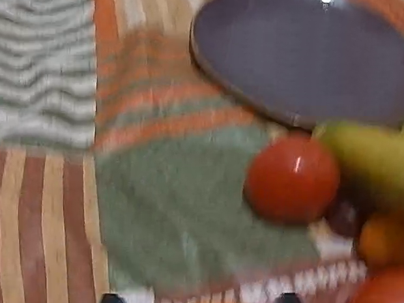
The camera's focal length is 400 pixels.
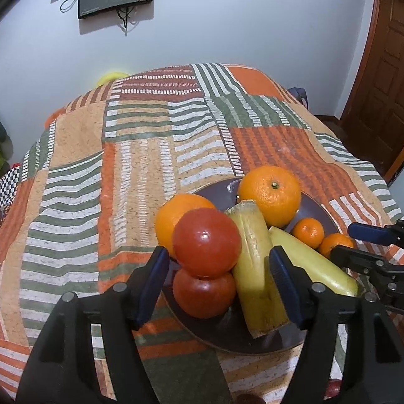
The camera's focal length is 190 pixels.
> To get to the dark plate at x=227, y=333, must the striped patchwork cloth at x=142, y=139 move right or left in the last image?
right
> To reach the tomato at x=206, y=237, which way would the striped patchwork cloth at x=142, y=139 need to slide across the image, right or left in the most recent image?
right
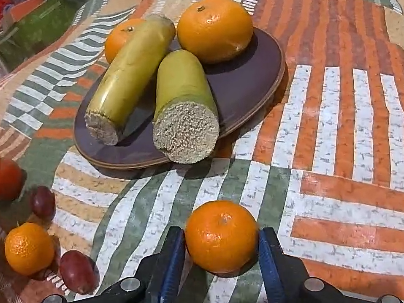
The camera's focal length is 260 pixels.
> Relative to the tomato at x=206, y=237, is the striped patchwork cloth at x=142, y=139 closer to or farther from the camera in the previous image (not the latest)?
farther
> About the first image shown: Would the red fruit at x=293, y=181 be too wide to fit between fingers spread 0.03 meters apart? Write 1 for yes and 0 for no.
1
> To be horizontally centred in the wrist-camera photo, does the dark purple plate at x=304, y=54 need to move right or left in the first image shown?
left
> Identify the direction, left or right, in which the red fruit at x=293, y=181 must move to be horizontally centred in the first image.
left
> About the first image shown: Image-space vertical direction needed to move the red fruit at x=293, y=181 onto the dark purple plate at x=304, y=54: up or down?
up
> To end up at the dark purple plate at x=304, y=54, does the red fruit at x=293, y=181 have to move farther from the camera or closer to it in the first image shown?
farther
